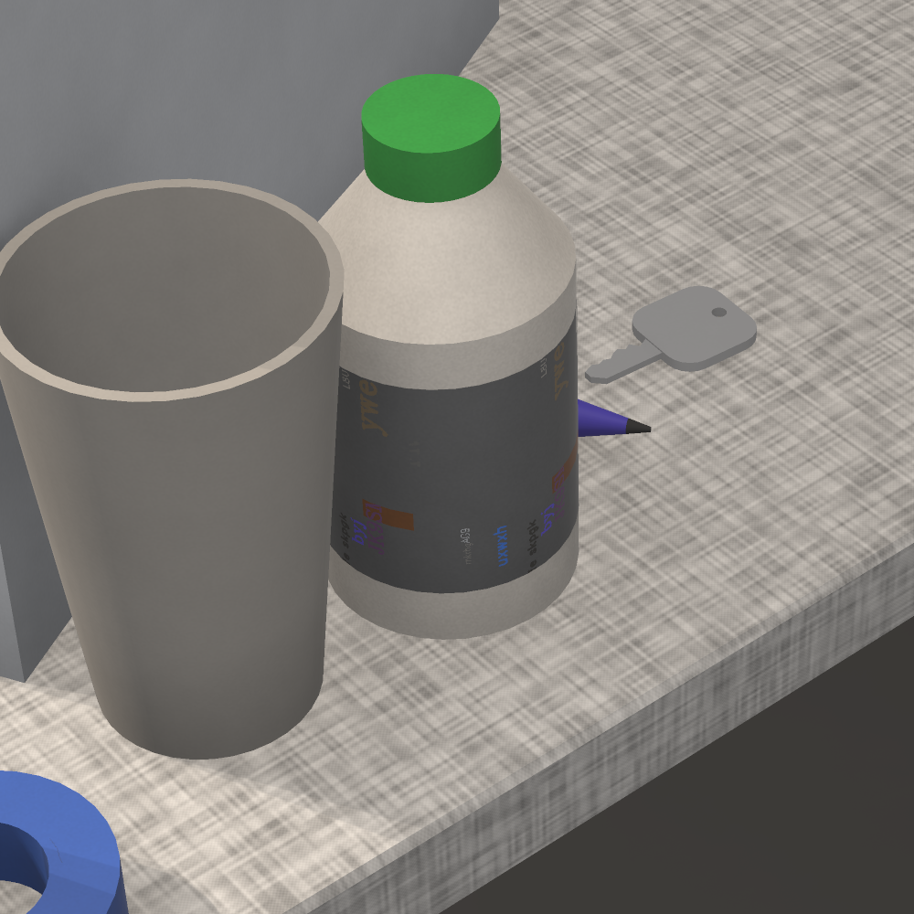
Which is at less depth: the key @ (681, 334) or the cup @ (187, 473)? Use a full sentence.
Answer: Between the key @ (681, 334) and the cup @ (187, 473), the one that comes first in depth is the cup.
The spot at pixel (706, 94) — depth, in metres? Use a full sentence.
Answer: The distance from the camera to the spot at pixel (706, 94) is 0.889 m.
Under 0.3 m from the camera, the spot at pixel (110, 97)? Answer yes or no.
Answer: no
